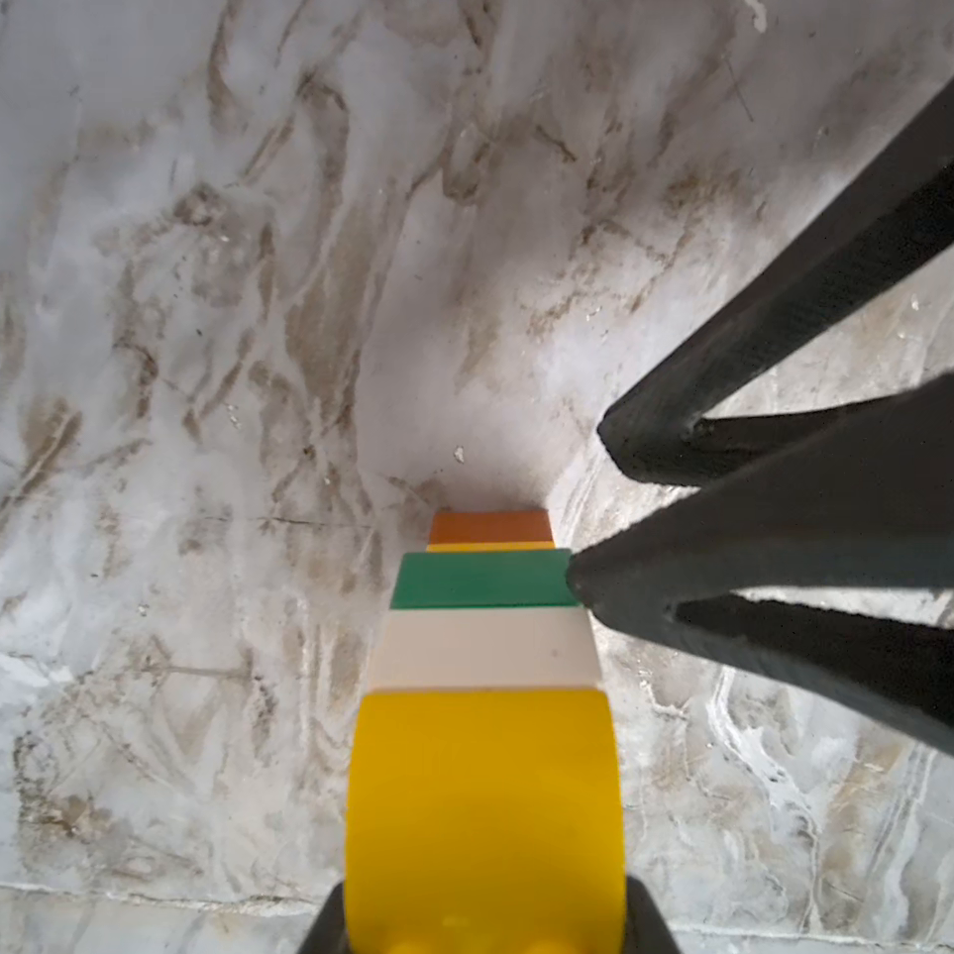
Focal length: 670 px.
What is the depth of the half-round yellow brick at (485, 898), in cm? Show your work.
True size ~ 3.3 cm
Endpoints: (344, 898), (625, 898)
Size in the image = 625 - 344 = 281 px
Depth = focal length * true size / size in the image = 670 * 3.3 / 281 = 7.9 cm
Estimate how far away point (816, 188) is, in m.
0.152
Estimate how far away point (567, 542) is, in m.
0.187
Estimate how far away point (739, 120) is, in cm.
14.6
